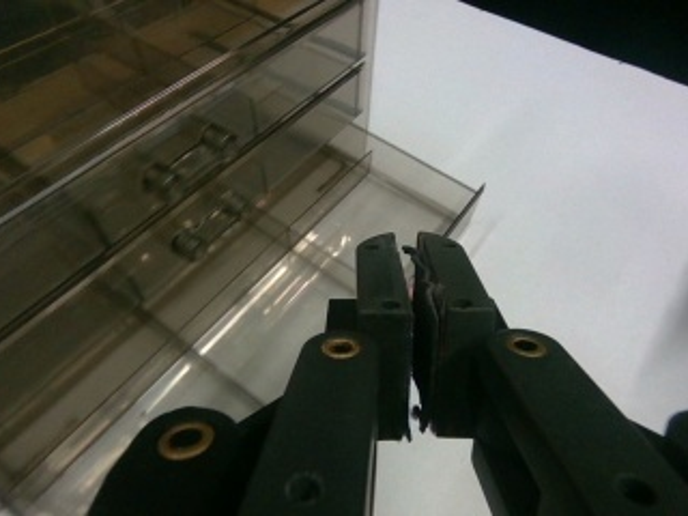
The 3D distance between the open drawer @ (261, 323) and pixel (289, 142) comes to 84 mm.
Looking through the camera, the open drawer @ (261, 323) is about 220 mm away.
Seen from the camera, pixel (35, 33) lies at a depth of 224 mm.
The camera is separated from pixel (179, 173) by 156 mm.
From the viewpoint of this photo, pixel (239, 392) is 202 mm away.
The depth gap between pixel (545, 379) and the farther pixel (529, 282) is 175 mm.
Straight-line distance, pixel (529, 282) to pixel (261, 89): 162 mm.
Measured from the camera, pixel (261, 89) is 180 mm away.
